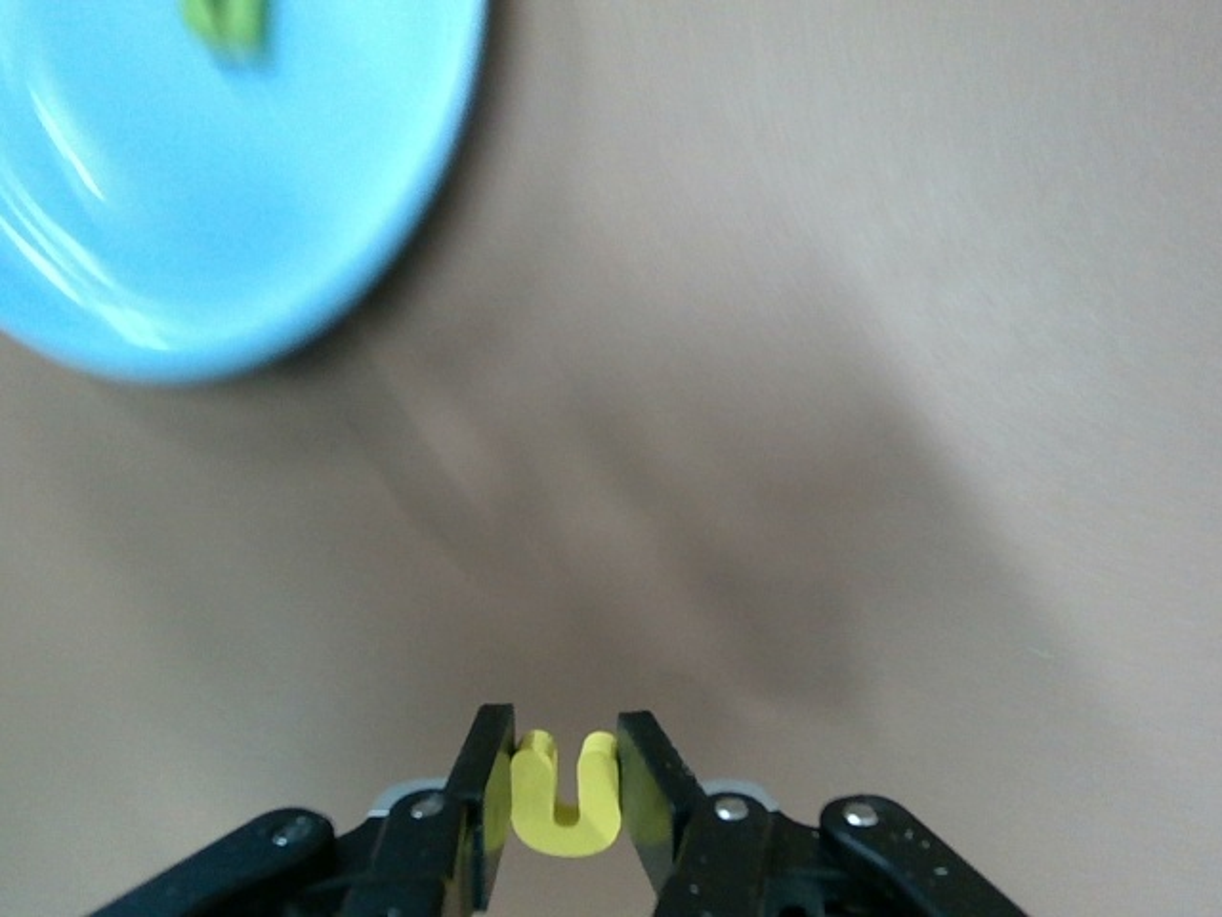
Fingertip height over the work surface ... 42 millimeters
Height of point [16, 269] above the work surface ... 18 millimeters
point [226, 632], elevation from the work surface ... 0 millimeters
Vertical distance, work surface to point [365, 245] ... 23 millimeters
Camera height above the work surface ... 186 millimeters
